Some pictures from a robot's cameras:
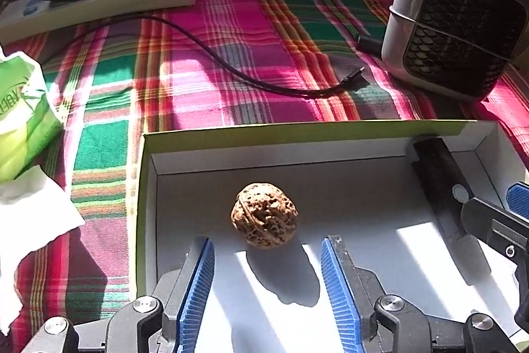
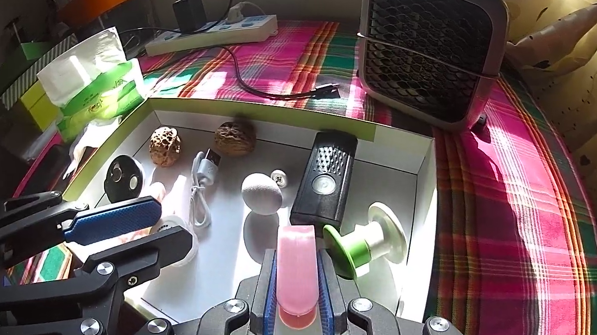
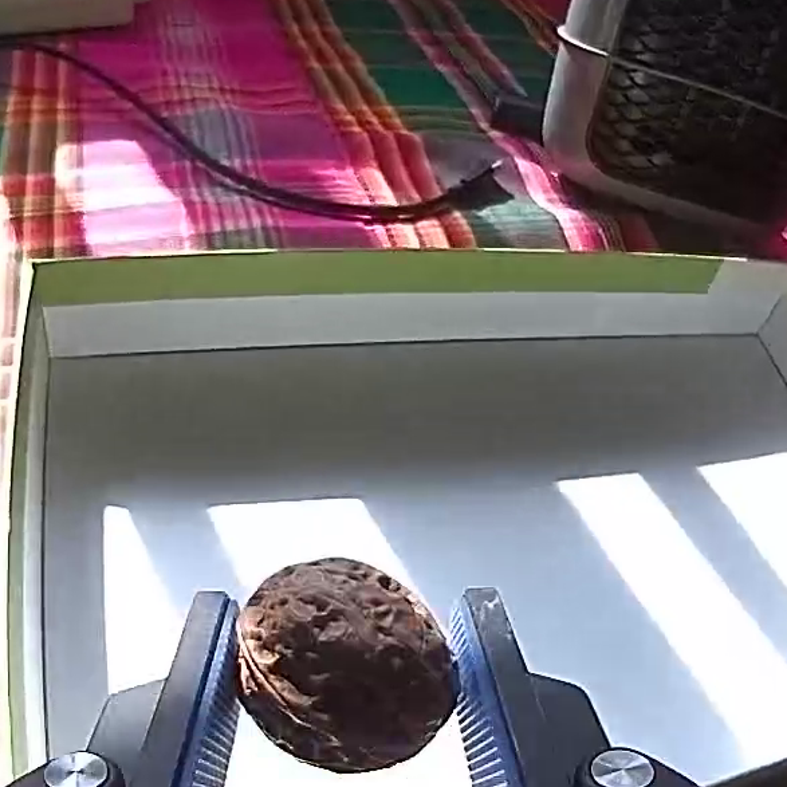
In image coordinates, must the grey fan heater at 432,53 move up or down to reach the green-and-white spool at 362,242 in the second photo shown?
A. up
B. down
B.
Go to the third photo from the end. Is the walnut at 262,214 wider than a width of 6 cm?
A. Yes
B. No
B.
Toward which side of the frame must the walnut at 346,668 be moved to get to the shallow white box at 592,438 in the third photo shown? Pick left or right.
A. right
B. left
A.
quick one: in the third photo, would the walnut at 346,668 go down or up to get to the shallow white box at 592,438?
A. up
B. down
A.
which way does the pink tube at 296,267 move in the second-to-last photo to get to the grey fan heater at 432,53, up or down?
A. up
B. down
A.
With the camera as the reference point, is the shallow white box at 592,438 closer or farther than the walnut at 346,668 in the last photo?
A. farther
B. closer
A.
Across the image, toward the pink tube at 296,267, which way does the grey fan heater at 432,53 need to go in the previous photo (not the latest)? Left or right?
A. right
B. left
B.
